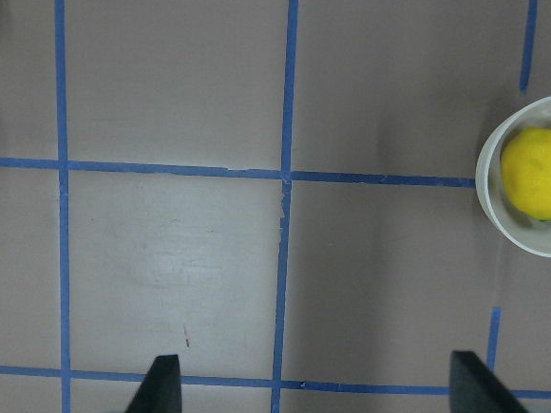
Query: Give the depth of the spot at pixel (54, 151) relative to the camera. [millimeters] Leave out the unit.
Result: 484
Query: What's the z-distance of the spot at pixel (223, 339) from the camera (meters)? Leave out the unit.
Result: 0.516
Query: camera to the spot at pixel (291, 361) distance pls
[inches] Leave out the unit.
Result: 20.4
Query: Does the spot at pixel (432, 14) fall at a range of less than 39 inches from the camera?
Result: yes
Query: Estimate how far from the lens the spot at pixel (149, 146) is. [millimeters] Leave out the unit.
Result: 480
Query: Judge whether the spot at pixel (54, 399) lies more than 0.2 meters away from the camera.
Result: yes
